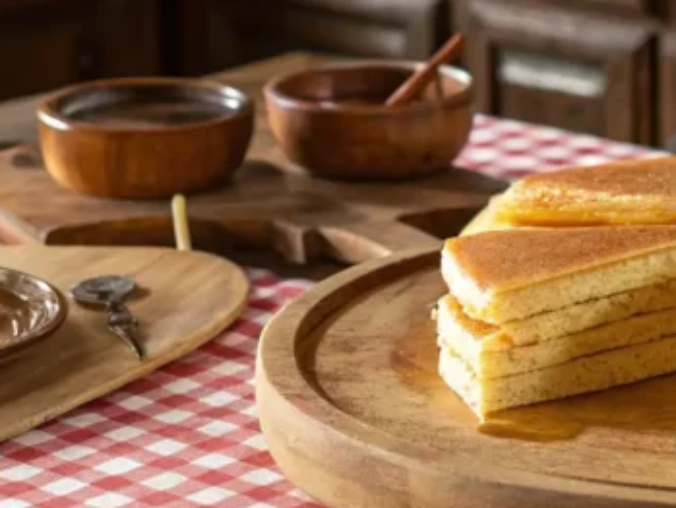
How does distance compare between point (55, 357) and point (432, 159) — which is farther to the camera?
point (432, 159)

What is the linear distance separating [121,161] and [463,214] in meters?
0.24

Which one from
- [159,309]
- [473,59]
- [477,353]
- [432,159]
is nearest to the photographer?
[477,353]

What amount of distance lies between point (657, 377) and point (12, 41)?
2.46m

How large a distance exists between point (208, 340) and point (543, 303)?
0.28 meters

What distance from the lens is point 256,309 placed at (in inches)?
58.3

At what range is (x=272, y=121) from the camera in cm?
173

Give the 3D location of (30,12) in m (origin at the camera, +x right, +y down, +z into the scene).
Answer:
(-0.46, -0.36, 3.59)

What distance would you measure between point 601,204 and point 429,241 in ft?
0.89

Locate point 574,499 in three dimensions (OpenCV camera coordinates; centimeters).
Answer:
(11, 11, 105)

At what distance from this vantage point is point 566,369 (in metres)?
1.20

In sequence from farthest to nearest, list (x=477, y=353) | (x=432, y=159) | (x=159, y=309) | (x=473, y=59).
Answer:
1. (x=473, y=59)
2. (x=432, y=159)
3. (x=159, y=309)
4. (x=477, y=353)

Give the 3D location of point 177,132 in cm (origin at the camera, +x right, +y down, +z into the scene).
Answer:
(-11, -8, 165)

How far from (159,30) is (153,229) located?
221 centimetres

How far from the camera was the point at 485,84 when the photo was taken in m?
3.34

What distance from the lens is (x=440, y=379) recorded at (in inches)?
49.1

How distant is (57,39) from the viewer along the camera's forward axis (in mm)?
3639

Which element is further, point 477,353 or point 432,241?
point 432,241

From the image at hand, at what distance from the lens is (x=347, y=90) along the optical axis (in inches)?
69.6

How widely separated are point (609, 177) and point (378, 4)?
2102 mm

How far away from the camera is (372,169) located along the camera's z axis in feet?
5.56

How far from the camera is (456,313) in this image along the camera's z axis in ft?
4.00

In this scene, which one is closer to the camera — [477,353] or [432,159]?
[477,353]
